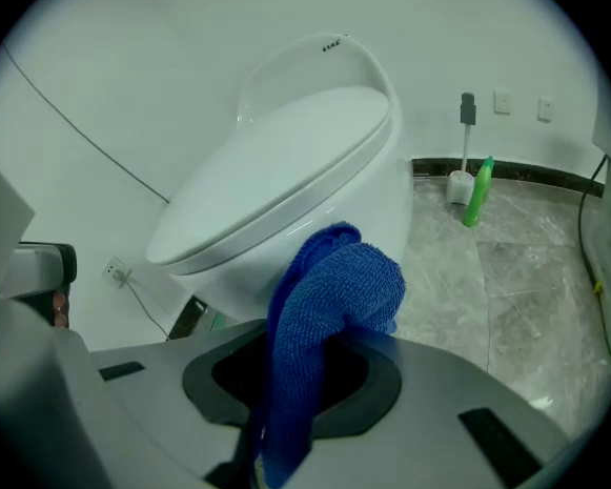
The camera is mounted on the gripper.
From where the picture was taken, the blue cloth located at column 321, row 316 is about 7.2 centimeters away.
From where the picture was taken, the surface at column 414, row 165 is about 61.2 centimeters away.
From where the picture was taken, the surface at column 425, row 250 is about 43.6 centimeters away.
